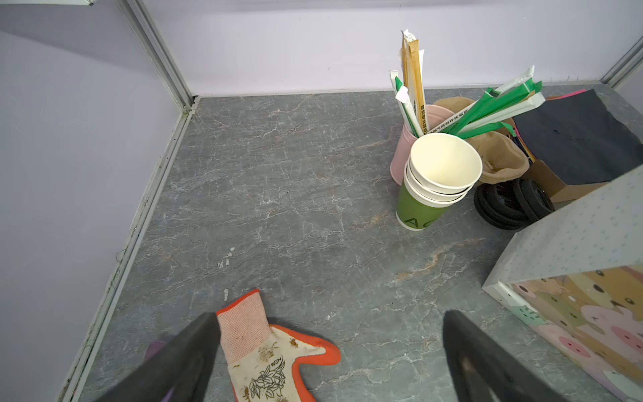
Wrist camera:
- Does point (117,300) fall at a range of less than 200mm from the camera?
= no
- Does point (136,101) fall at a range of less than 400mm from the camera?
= no
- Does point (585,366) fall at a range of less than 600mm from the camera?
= yes
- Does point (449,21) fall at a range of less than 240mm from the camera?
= no
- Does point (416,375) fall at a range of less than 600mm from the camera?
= yes
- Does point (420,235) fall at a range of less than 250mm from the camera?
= no
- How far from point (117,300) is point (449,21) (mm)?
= 829
